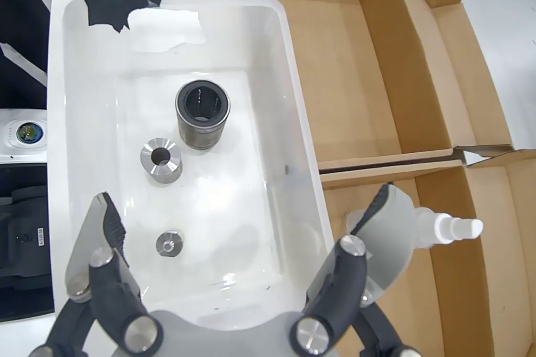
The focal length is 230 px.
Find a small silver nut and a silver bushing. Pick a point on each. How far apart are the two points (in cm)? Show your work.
Small silver nut: pixel (170, 243), depth: about 22.8 cm
Silver bushing: pixel (162, 159), depth: about 22.9 cm
Difference in the image plane: about 8.4 cm
Depth difference = 22.9 - 22.8 = 0.1 cm
Distance = sqrt(difference in the image plane^2 + depth difference^2) = sqrt(8.4^2 + 0.1^2) = 8.4 cm
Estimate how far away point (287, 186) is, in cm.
24.0
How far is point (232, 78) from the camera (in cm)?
29.9
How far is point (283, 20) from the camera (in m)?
0.213
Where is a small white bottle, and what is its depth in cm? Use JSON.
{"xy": [445, 228], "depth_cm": 17.7}
